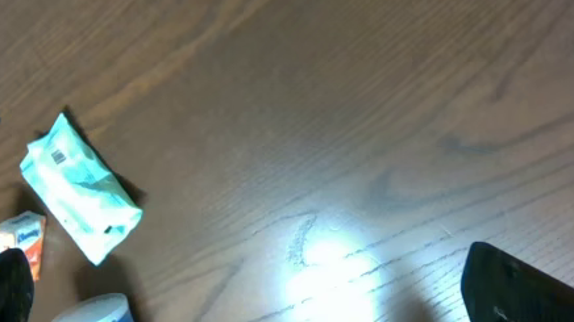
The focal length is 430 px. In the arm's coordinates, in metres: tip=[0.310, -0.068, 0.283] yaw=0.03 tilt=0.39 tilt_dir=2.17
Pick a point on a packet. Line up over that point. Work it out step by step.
Packet: at (78, 188)
Spot straight below the gripper: (313, 135)
Error right in the picture ≈ -0.220 m
Error up in the picture ≈ -0.056 m
Picture right, in the arm's axes = (cos(yaw), sin(yaw)) = (cos(0.03), sin(0.03)) = (1.000, 0.030)
Picture up, in the arm's axes = (-sin(yaw), cos(yaw)) = (-0.030, 1.000)
Move = error right * picture right + error up * picture up = -0.220 * (1.000, 0.030) + (-0.056) * (-0.030, 1.000) = (-0.218, -0.063) m
New position = tip + move = (0.310, -0.068) + (-0.218, -0.063) = (0.092, -0.131) m
Distance to move = sqrt((-0.218)^2 + (-0.063)^2) = 0.227 m
Lined up before the move (within 0.02 m)? 0.227 >= 0.02, so no
